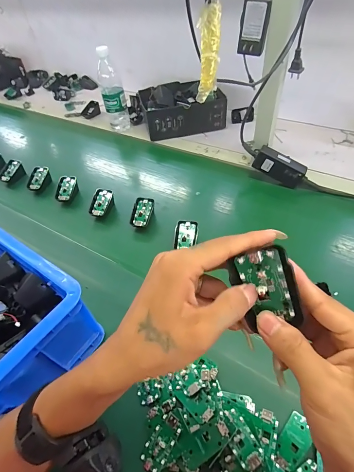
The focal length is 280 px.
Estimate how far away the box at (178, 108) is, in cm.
86.8
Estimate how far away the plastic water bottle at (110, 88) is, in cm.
82.9
